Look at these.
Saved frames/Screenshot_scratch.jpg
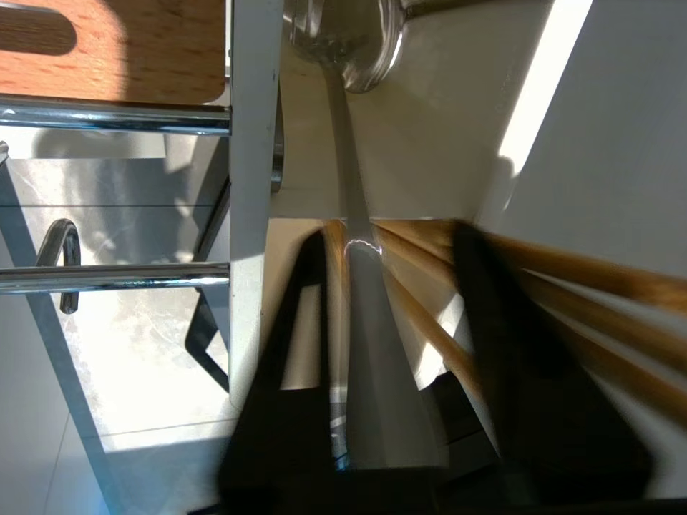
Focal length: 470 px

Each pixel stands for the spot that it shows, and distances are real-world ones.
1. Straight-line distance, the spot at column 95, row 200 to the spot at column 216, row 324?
305 millimetres
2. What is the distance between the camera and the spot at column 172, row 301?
910 millimetres
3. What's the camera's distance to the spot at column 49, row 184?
727 millimetres
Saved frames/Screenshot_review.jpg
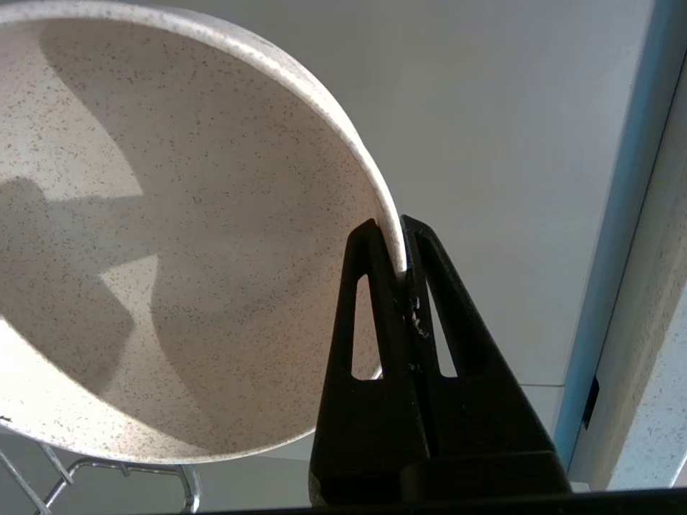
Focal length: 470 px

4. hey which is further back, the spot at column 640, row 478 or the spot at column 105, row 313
the spot at column 640, row 478
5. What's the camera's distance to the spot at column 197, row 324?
189 millimetres
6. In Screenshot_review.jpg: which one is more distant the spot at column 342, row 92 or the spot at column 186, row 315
the spot at column 342, row 92
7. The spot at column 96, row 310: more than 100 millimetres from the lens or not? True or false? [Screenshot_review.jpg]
true
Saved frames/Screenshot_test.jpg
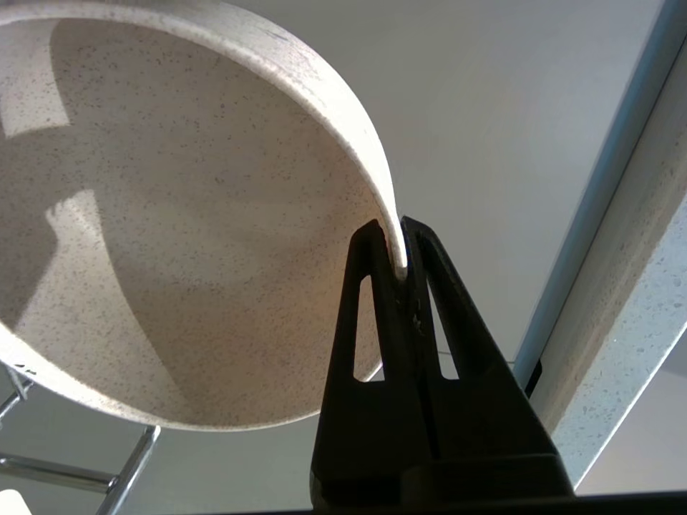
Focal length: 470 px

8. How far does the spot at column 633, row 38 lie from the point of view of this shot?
203 millimetres
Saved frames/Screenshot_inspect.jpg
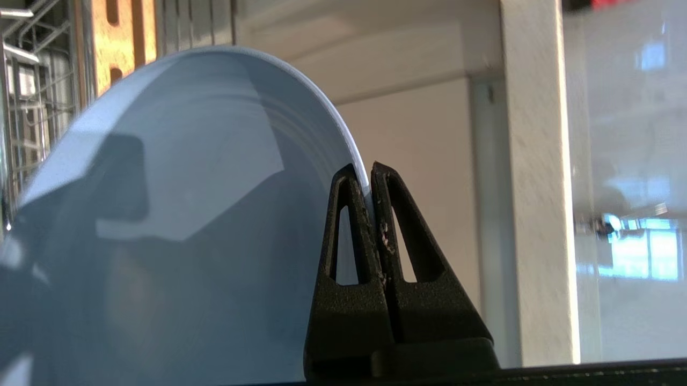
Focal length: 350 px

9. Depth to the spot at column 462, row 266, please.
339 millimetres
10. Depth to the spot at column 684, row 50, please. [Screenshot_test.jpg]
208 millimetres
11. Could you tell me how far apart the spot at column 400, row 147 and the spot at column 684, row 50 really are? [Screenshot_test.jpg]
137 millimetres
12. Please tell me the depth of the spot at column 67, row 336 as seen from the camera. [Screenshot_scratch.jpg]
899 millimetres
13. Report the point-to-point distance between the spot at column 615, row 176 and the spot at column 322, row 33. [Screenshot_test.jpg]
165 millimetres
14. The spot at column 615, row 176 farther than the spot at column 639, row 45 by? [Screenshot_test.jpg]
32 millimetres
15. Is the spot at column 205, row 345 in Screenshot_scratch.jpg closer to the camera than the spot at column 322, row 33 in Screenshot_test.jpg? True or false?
false
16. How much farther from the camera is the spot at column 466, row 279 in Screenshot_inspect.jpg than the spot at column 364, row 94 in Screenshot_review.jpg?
114 millimetres
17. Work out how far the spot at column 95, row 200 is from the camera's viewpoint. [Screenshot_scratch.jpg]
756 millimetres
